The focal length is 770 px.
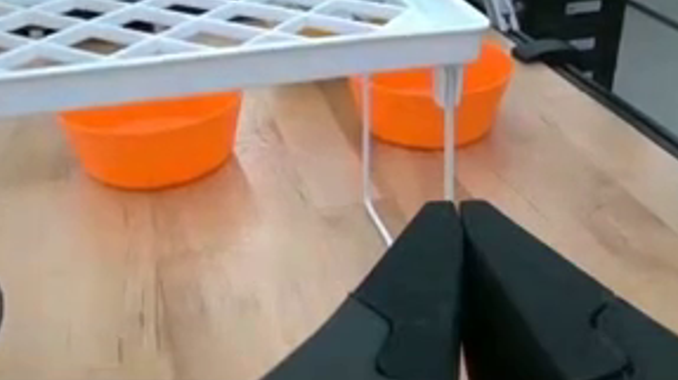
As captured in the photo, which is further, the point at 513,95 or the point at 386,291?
the point at 513,95

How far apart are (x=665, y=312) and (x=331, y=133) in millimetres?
255

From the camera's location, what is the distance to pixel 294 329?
36.0 cm

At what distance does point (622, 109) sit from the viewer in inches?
21.78

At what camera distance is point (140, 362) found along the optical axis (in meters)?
0.345

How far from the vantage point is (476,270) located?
8.9 centimetres

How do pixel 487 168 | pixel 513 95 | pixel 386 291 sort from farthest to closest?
pixel 513 95 > pixel 487 168 > pixel 386 291

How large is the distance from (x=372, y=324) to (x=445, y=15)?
0.760 ft

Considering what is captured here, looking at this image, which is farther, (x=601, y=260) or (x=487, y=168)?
(x=487, y=168)

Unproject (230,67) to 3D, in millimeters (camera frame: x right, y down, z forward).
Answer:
(-35, -40, 248)

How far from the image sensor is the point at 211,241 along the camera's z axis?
422 millimetres

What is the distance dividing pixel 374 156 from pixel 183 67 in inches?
10.54

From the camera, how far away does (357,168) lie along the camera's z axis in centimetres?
48.9

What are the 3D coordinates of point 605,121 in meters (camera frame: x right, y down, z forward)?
(0.193, -0.049, 0.539)

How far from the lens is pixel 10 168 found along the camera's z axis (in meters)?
0.499

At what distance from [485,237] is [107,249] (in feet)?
1.169

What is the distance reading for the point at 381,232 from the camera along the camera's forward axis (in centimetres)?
42.6

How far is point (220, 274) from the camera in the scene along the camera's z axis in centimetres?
39.7

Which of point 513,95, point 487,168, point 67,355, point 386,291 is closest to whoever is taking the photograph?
point 386,291

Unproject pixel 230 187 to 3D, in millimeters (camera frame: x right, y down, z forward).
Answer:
(-65, -2, 472)

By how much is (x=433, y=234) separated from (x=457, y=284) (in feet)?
0.044

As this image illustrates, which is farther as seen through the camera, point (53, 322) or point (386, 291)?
point (53, 322)
